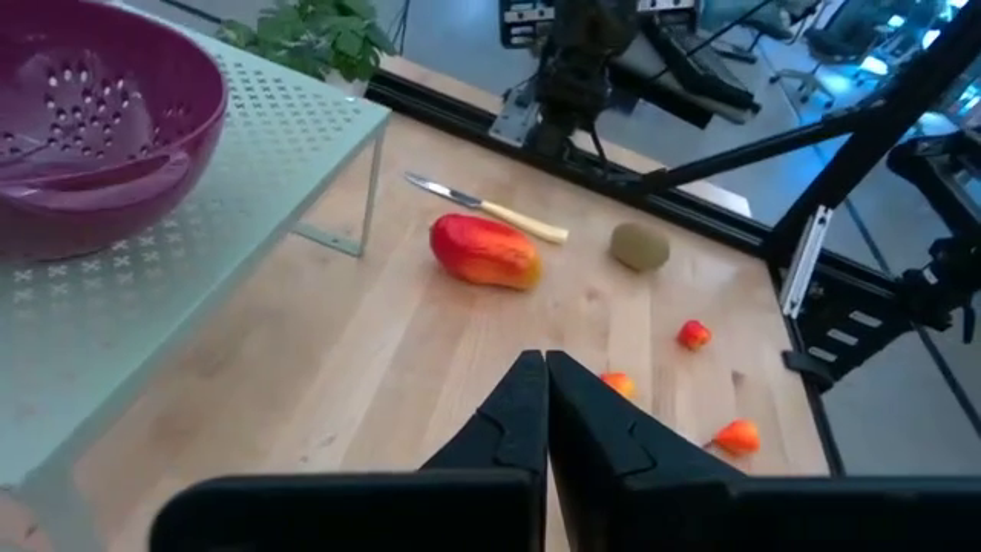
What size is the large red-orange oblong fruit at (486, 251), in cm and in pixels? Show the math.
Actual span ≈ 10.8 cm
Endpoints: (432, 242), (540, 261)
Span in pixels = √((540 - 432)² + (261 - 242)²) = 110 px
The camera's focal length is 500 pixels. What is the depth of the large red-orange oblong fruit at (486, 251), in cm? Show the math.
Depth = focal length · actual span / span in pixels = 500 · 10.8 / 110 = 49.1 cm
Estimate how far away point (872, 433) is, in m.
1.906
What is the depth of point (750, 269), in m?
0.696
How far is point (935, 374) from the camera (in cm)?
232.4
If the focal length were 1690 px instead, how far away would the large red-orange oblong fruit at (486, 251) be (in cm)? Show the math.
Depth = focal length · actual span / span in pixels = 1690 · 10.8 / 110 = 165.9 cm
